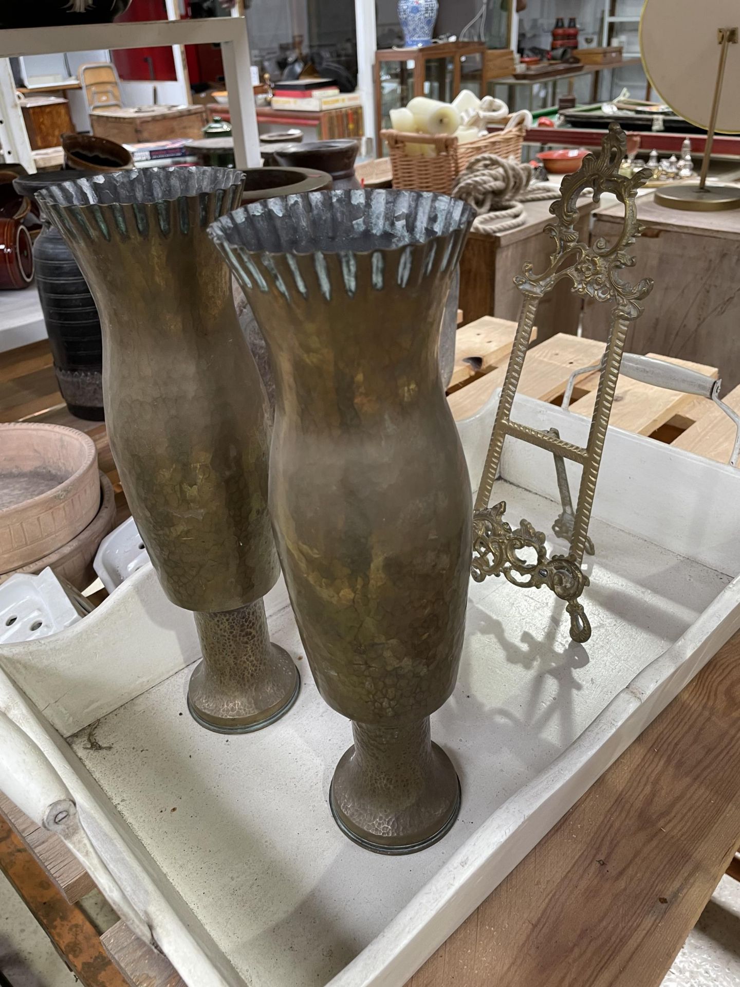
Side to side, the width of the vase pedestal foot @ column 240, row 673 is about 8 cm.
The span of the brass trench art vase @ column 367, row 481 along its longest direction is 33 cm.
